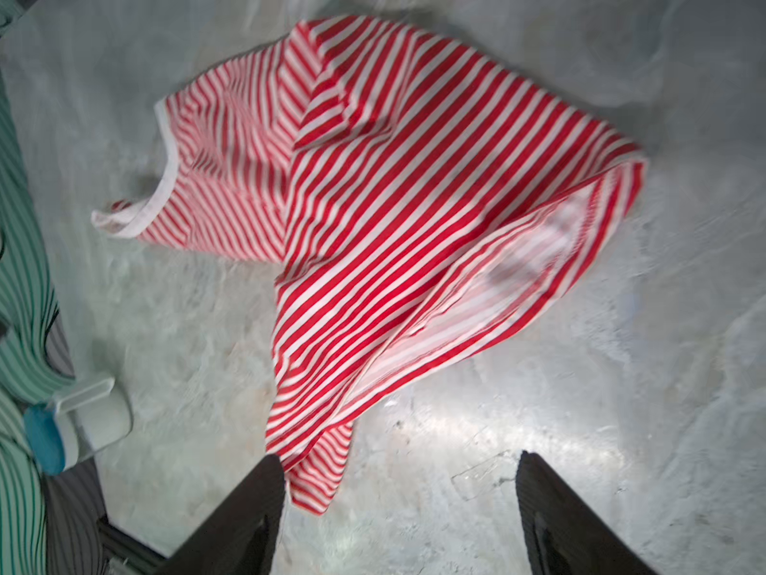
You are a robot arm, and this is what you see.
Prompt: Tell me whether the jaws would still fall short of the striped cloth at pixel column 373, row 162 once pushed 9 cm along their axis. Write 1 for yes and 0 for no.
Response: 1

Prompt: From the wrist camera's point of view, how high or low is the striped cloth relative to the gripper's aim?
Response: 6.2 cm up

Prompt: How far laterally do the gripper fingers have to travel to be aligned with the striped cloth?
Response: 1.1 cm left

